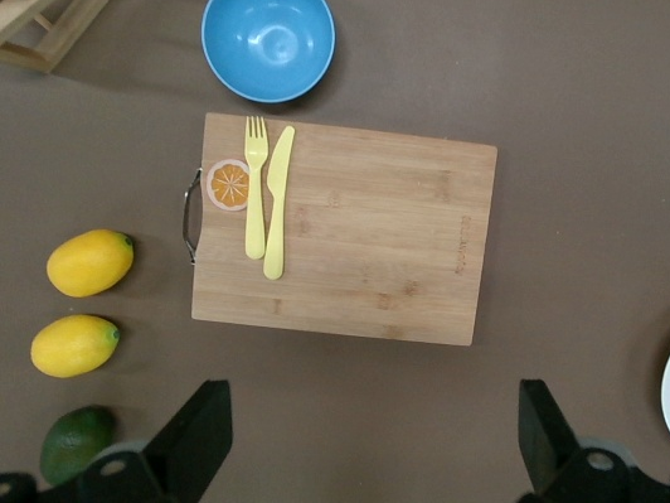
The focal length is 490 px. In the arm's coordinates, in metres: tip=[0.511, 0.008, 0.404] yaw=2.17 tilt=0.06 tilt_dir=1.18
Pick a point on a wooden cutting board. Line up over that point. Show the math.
Wooden cutting board: pixel (387, 209)
Spot straight below the gripper: (386, 212)
Error right in the image: about 0.001 m
Error up in the image: about 0.003 m
Image right, in the arm's axes = (cos(yaw), sin(yaw)) = (cos(2.17), sin(2.17)) = (-0.564, 0.826)
Image up, in the arm's axes = (-sin(yaw), cos(yaw)) = (-0.826, -0.564)
Move = error right * image right + error up * image up = 0.001 * (-0.564, 0.826) + 0.003 * (-0.826, -0.564) = (-0.003, -0.001) m
Goal = tip + move = (0.511, 0.008) + (-0.003, -0.001) = (0.508, 0.007) m
Length of the move = sqrt((-0.003)^2 + (-0.001)^2) = 0.003 m
Already lined up (within 0.02 m)? 0.003 < 0.02, so yes
